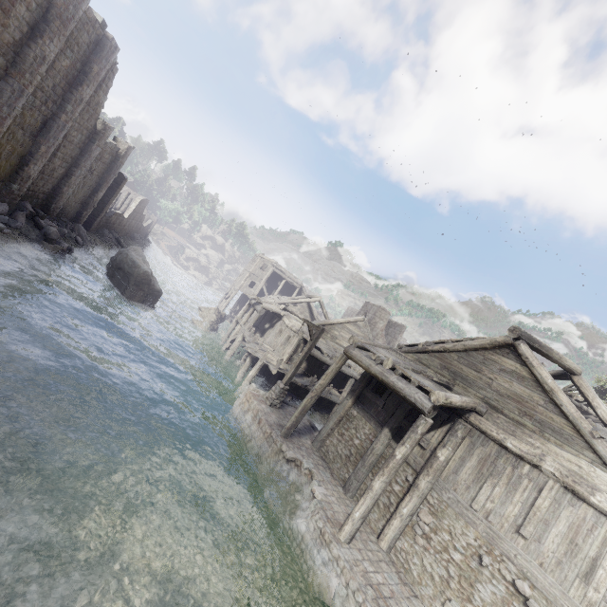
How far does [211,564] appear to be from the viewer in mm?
7387

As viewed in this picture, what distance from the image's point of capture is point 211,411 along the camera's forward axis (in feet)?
48.6

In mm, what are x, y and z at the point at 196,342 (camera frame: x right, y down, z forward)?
(-8438, 3112, 24000)

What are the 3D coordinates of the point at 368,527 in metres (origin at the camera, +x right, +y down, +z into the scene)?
(2.30, 7.95, 10.76)

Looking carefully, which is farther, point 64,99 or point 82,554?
point 64,99

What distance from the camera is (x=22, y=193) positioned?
1983 centimetres

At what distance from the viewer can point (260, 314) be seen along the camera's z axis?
1034 inches

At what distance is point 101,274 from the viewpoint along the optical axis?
81.8 feet

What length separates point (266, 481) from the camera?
460 inches

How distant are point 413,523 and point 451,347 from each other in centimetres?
622

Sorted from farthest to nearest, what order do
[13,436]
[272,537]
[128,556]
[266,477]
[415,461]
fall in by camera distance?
1. [266,477]
2. [415,461]
3. [272,537]
4. [13,436]
5. [128,556]

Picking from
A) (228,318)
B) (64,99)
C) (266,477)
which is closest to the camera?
(266,477)

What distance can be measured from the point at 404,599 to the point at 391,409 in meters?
5.73

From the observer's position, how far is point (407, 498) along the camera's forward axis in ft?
33.7

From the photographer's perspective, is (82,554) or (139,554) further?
(139,554)

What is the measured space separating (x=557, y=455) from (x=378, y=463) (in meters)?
5.72

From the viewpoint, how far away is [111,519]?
22.9 ft

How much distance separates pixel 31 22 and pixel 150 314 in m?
17.0

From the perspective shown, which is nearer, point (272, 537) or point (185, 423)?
point (272, 537)

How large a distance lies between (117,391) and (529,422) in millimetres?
14262

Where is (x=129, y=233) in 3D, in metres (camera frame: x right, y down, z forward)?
(-28.51, -11.42, 49.72)

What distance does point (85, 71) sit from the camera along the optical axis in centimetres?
1869

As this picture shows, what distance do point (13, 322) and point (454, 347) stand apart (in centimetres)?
1679
